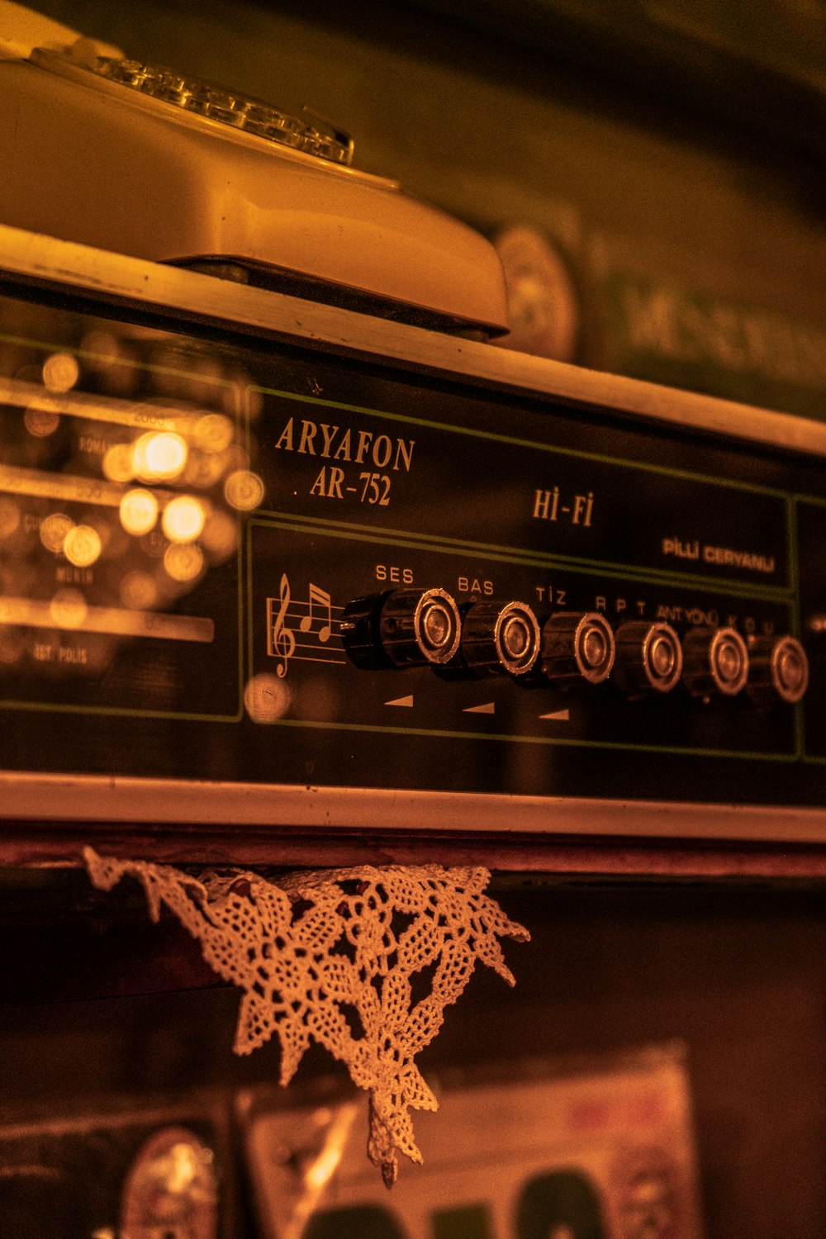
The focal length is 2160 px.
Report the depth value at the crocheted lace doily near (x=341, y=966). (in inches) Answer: 26.4 inches.
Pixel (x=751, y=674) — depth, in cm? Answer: 78.7 centimetres.
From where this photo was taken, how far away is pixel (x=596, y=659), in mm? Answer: 729 millimetres.
